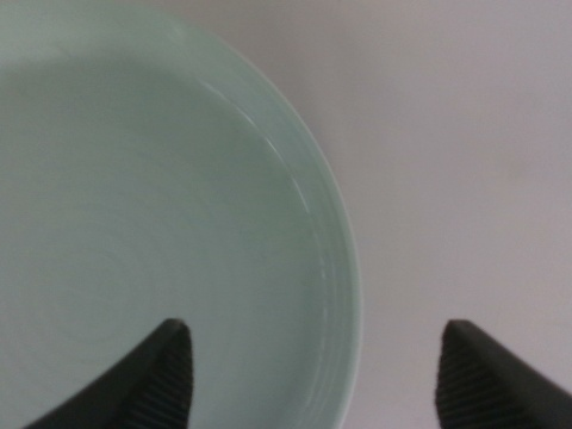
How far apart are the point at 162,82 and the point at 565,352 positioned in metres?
0.156

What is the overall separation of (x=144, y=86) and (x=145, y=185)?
0.110ft

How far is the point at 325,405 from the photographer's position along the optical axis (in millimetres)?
179

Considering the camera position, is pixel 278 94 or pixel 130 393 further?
pixel 278 94

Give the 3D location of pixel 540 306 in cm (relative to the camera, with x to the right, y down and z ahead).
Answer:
(7.9, 2.9, 17.0)

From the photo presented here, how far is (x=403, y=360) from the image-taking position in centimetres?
17.6

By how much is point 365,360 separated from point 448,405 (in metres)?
0.070

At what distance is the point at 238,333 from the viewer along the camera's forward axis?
17.9 cm

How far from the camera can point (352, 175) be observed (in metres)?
0.178

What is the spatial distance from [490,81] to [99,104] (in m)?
0.129

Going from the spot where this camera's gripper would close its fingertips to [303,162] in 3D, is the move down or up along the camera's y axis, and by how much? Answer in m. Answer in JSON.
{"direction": "up", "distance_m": 0.050}

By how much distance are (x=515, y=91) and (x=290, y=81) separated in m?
0.071

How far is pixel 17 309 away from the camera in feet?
0.625

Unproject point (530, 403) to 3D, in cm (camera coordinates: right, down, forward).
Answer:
(3.7, 2.9, 8.3)

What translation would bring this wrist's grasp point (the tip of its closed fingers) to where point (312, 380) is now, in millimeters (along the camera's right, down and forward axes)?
(3, 23, 61)

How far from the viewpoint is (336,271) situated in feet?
0.583

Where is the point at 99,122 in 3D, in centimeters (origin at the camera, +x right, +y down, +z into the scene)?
(-6.4, -3.2, 18.5)

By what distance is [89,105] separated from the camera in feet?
0.608

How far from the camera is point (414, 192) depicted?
0.175 m

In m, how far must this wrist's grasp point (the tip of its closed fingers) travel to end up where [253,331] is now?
0.063

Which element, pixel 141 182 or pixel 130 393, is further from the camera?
pixel 141 182

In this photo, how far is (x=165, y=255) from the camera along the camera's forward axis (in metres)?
0.182

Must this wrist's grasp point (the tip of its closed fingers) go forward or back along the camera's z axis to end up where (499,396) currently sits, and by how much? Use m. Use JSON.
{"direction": "back", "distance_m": 0.031}
